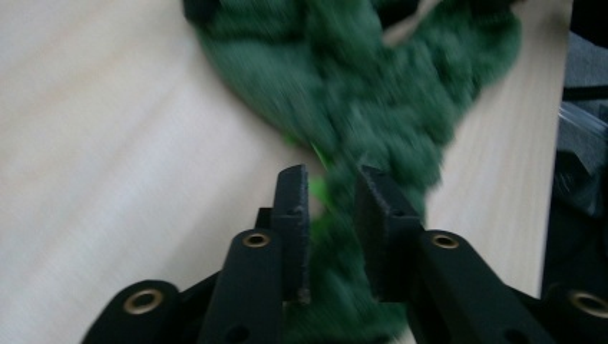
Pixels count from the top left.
Query: Depth to the surface at <501, 238>, please. Roughly is fine.
Result: 17 cm
Query: What distance separates the surface at <469, 260> from the camera? Roughly is fine.
Result: 6 cm
Query: Who is nearer to the camera, the surface at <35, 96> or the surface at <13, 232>?
Result: The surface at <13, 232>
Query: What's the as-the-crow-flies distance from the surface at <320, 92> to the surface at <35, 96>? Roughly is fine.
Result: 14 cm
